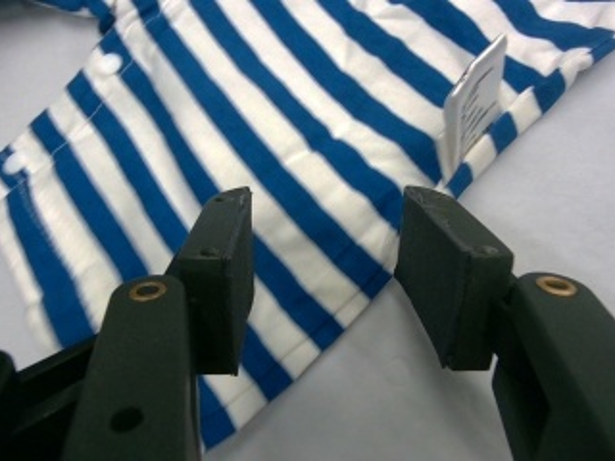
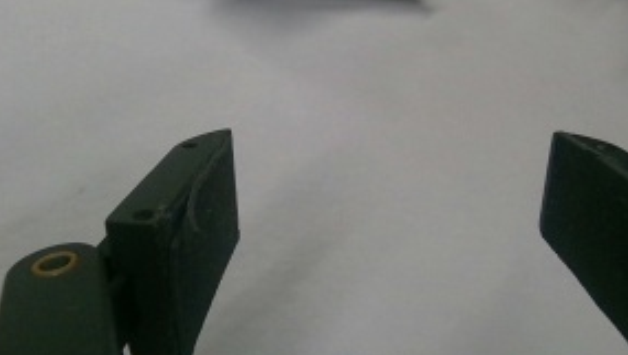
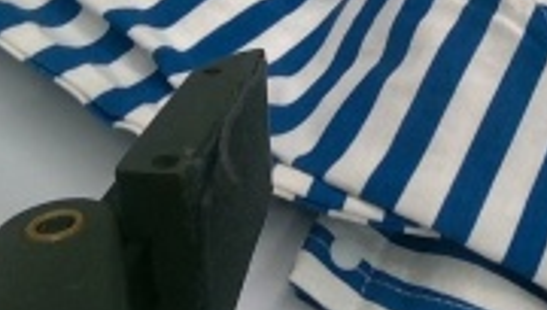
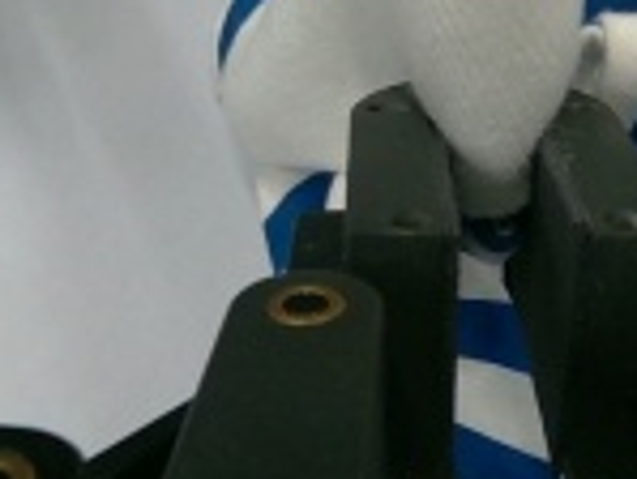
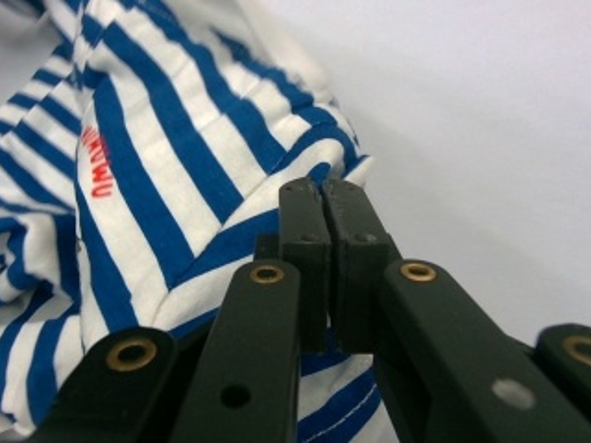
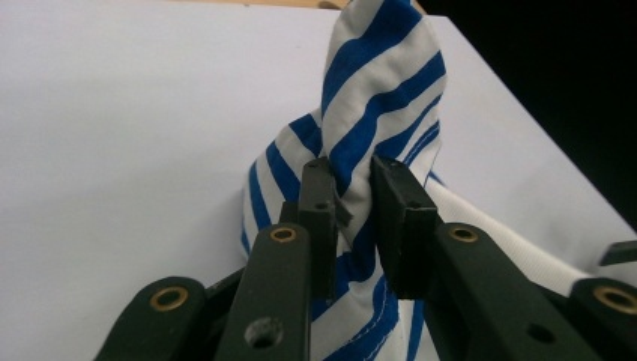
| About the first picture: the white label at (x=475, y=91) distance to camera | 10.8 centimeters |
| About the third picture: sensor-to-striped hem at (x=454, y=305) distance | 16.6 centimeters |
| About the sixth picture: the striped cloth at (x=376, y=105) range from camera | 10.1 centimeters |
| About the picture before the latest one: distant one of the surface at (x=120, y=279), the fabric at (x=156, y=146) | the fabric at (x=156, y=146) |
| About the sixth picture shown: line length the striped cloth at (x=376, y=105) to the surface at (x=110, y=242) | 12.9 centimeters |
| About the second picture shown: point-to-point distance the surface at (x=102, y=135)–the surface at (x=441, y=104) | 14.1 centimeters |
